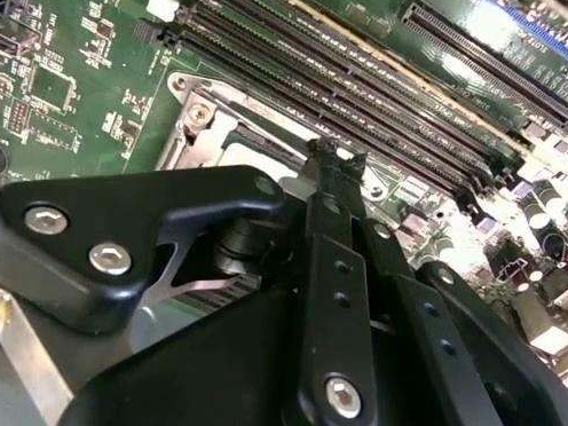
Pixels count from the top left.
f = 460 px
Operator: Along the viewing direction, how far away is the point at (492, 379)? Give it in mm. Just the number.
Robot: 95
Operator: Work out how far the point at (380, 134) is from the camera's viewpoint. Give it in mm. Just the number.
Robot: 185
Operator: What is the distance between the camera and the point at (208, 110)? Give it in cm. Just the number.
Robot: 17.7
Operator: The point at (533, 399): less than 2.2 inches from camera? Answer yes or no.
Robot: no
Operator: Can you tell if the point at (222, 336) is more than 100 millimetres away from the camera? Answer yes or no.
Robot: no
